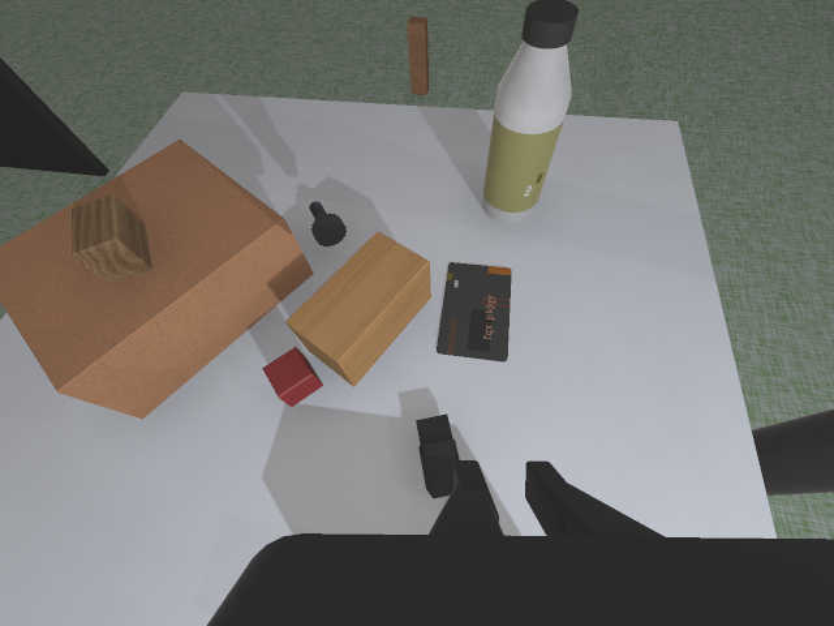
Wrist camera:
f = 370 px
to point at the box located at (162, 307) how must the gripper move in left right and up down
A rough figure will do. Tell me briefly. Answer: Slide 0.19 m left and 0.06 m up.
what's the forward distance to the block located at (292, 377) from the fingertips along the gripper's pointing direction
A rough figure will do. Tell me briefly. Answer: Around 0.13 m forward.
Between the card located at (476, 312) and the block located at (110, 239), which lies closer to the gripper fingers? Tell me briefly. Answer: My pick is the card.
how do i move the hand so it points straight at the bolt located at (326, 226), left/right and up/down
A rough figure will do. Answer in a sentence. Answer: Move 0.11 m left and 0.13 m up to align with the bolt located at (326, 226).
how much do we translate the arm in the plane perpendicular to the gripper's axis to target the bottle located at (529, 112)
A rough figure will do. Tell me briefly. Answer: Move the gripper 0.05 m right and 0.19 m up.
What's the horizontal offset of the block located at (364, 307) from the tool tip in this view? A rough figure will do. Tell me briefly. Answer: Roughly 0.06 m left for the block located at (364, 307).
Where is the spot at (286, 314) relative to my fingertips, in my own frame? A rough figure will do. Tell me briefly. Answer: Head 0.14 m left, 0.05 m up and 0.18 m forward.
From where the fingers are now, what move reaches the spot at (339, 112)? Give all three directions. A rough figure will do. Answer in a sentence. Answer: The fingertips need to go 0.12 m left, 0.29 m up and 0.31 m forward.
